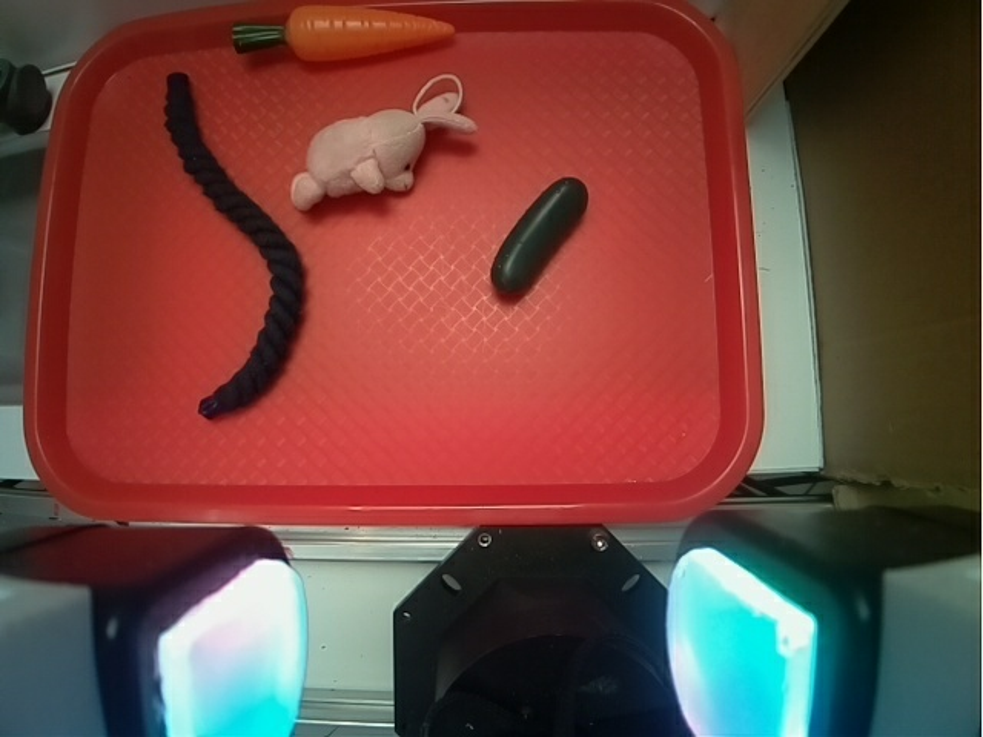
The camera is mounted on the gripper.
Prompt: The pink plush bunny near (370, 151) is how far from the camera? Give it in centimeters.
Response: Roughly 26.5 cm from the viewpoint.

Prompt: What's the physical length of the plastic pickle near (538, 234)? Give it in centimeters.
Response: 7.6 cm.

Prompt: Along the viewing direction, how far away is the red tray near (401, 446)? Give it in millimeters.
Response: Looks like 288 mm.

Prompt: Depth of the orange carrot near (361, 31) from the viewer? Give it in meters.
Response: It's 0.291 m away.

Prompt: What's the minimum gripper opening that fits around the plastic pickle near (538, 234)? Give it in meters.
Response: Somewhere near 0.028 m.

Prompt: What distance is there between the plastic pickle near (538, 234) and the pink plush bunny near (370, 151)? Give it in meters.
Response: It's about 0.099 m.

